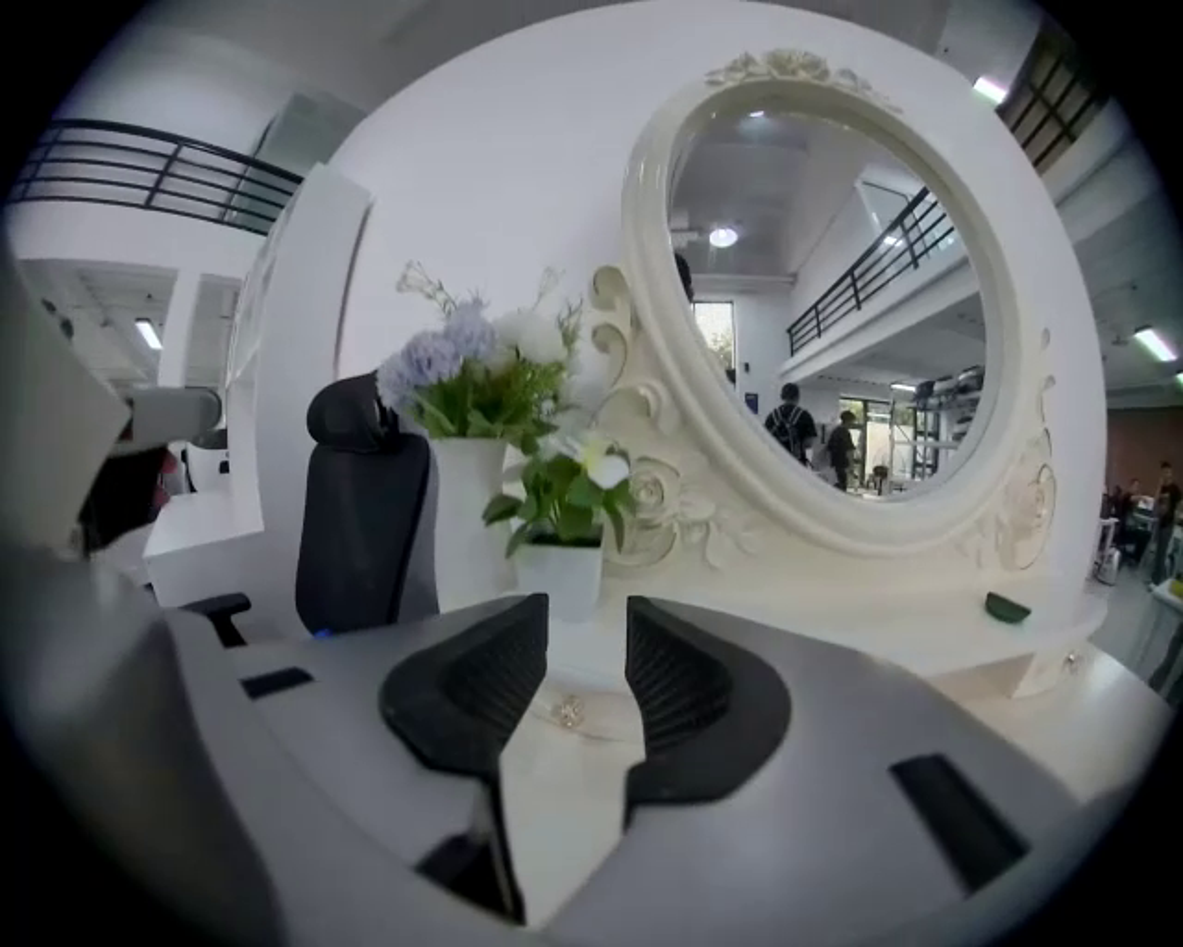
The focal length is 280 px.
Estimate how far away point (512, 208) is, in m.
0.364
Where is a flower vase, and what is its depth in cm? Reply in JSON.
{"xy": [568, 574], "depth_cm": 19.4}
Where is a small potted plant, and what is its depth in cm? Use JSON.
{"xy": [577, 491], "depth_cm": 17.3}
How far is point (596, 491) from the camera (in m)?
0.175
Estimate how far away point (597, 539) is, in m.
0.201
